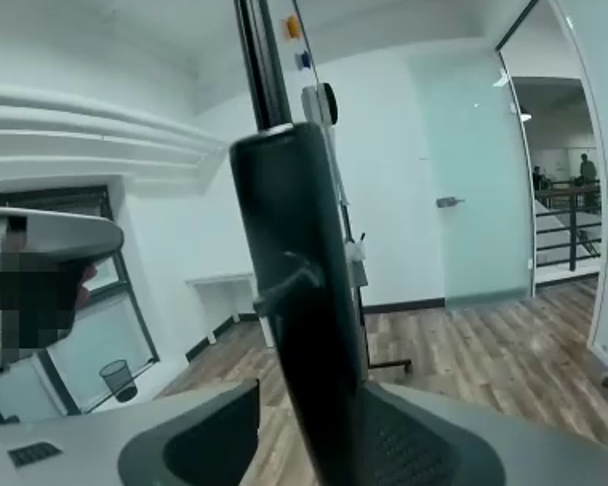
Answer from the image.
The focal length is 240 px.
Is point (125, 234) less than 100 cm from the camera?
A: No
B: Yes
A: No
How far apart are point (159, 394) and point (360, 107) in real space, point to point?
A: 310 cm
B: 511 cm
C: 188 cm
A: 310 cm
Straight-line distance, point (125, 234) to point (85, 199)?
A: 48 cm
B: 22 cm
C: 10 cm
A: 48 cm
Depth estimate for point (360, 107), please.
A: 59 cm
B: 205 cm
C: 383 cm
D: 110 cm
B: 205 cm
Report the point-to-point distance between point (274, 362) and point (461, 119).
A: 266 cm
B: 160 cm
A: 266 cm
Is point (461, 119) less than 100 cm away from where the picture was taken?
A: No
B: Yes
A: No
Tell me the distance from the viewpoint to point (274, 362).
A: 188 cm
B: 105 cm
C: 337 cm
A: 188 cm
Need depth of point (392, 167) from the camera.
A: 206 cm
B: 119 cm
A: 206 cm
